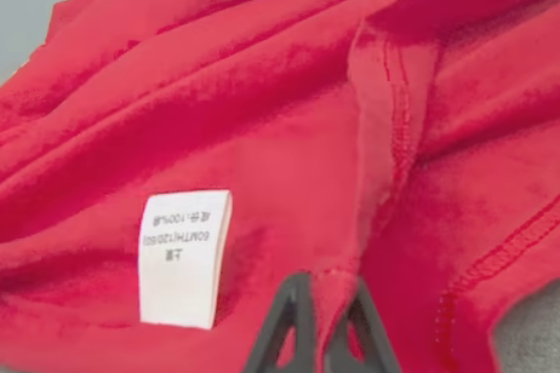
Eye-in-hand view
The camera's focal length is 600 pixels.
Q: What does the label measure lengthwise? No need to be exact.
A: around 4 cm
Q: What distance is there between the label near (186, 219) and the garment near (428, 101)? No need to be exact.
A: around 8 cm
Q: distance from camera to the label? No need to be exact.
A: around 16 cm
